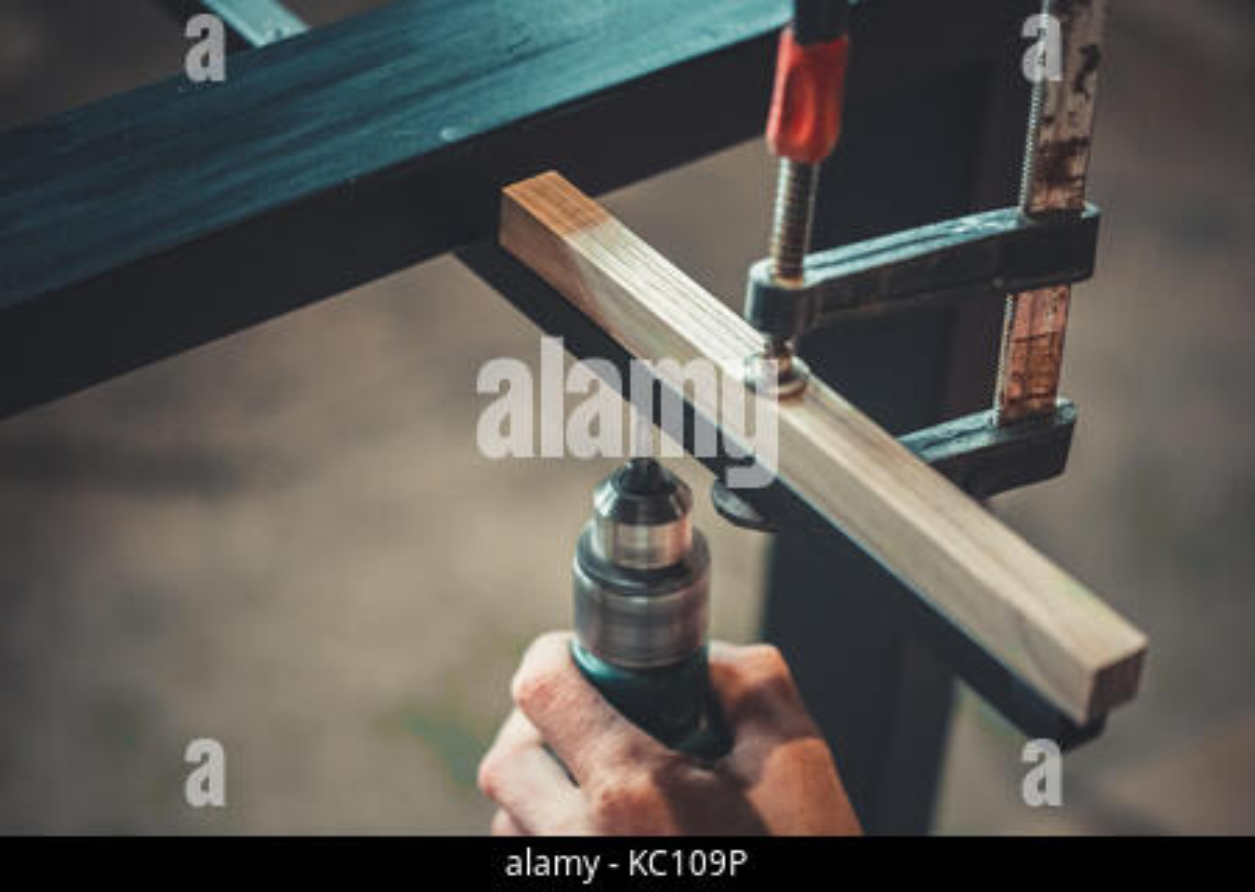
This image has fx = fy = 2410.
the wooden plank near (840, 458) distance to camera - 104 centimetres
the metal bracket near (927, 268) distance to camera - 108 centimetres
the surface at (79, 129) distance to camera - 116 centimetres
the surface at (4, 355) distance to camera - 105 centimetres
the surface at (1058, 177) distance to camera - 111 centimetres
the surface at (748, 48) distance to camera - 119 centimetres
